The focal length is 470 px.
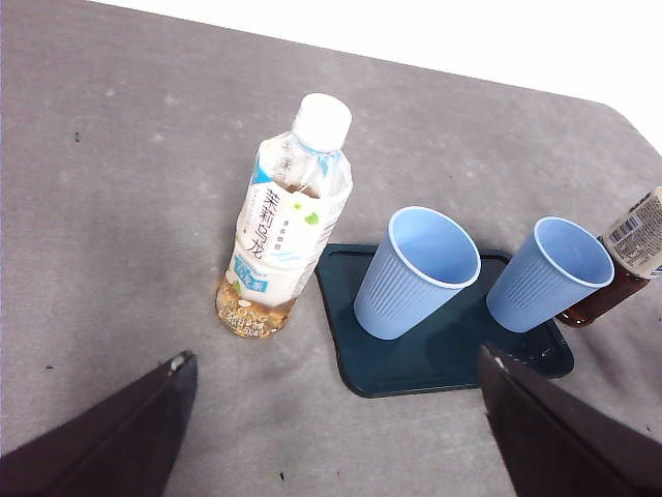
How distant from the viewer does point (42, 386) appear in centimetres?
31.6

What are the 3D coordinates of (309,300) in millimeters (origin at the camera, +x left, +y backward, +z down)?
(27, -436, 48)

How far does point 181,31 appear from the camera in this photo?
641 mm

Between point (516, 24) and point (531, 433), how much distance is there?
895 mm

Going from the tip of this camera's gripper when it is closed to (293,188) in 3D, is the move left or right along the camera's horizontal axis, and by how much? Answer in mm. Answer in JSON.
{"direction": "left", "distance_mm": 28}

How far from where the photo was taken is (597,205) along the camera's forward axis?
74.2 cm

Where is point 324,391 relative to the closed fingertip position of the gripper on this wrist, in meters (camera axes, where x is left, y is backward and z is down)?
(0.013, -0.260, 0.087)

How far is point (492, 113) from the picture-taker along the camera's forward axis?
2.693 feet

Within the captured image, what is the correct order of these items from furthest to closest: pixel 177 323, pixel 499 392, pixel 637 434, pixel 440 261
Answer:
pixel 440 261, pixel 177 323, pixel 499 392, pixel 637 434

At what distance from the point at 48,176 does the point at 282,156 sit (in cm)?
26.9

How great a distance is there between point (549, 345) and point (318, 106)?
38.7cm

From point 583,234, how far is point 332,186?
0.310 metres

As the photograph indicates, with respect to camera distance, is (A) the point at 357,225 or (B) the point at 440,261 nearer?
(B) the point at 440,261

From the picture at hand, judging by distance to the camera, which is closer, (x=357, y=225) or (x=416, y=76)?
(x=357, y=225)

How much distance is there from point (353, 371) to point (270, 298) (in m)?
0.104

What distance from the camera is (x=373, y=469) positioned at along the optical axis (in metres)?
0.358

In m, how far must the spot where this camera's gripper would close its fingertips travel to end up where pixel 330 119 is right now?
0.169

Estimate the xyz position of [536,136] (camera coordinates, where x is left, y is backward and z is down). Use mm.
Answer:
(-344, -823, -197)

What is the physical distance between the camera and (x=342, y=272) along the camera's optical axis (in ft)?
1.535

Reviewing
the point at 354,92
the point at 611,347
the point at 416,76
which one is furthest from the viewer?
the point at 416,76

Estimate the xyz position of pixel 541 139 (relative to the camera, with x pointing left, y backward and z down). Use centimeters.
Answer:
(-35.2, -82.0, -19.1)

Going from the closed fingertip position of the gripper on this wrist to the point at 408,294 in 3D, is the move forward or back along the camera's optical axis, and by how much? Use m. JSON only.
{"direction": "forward", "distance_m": 0.248}

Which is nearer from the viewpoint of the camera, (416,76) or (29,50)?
(29,50)

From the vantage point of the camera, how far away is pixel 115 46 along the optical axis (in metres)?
0.569

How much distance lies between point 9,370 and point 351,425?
0.802 feet

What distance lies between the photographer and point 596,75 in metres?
0.973

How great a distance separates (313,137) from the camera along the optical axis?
0.260m
